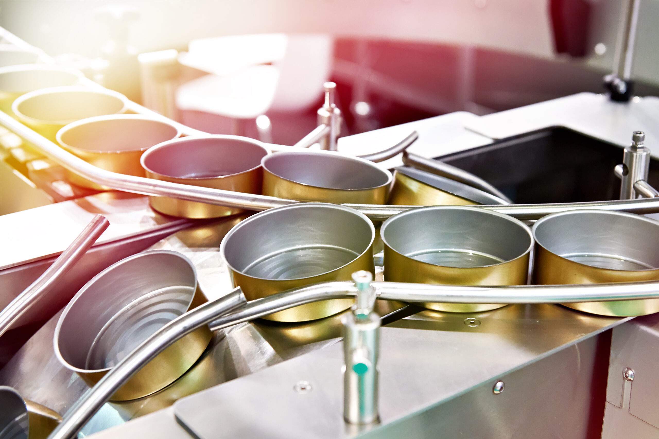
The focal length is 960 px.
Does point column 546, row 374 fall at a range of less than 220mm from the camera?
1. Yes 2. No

2.

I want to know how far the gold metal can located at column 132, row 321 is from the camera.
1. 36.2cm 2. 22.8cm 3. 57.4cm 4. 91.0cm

3.

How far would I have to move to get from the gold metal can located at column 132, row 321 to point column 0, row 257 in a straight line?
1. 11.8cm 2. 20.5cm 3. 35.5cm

1.

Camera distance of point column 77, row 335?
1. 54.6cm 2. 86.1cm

1.

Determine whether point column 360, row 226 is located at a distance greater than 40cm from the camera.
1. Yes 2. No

1.

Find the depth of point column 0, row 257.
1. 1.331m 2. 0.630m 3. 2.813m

2.

